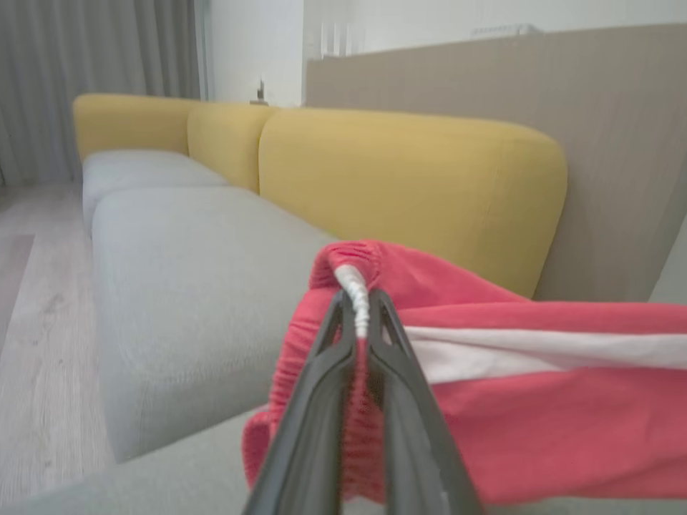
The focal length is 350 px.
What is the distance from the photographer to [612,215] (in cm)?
72.7

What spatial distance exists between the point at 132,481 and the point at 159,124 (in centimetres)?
244.1

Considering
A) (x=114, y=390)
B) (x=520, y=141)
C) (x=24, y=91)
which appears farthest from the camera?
(x=24, y=91)

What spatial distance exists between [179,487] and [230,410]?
8.71 inches

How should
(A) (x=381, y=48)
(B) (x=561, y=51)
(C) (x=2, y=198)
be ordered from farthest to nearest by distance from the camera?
(C) (x=2, y=198) → (A) (x=381, y=48) → (B) (x=561, y=51)

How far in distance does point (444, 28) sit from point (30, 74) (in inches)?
111.47

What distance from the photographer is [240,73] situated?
91.07 inches

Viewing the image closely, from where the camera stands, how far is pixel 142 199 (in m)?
1.142

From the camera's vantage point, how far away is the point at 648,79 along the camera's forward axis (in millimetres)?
650

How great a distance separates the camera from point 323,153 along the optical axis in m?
1.074

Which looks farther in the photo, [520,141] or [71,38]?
[71,38]

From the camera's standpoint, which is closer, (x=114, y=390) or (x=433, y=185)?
(x=114, y=390)

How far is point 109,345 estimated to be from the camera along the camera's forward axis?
52.0 cm

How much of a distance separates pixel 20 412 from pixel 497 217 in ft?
3.647

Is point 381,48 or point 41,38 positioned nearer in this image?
point 381,48

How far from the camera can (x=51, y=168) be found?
2.697 m

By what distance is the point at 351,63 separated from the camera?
1404 mm

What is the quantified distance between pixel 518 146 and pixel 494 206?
122 millimetres

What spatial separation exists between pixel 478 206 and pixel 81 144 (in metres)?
2.434

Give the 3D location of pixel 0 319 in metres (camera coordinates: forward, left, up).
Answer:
(1.070, 1.056, -0.190)

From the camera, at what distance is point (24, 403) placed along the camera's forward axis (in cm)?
79.3

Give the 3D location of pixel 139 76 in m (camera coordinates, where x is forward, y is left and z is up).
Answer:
(2.831, 1.600, 1.430)

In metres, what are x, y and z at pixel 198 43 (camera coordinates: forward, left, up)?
(2.931, 1.178, 1.743)
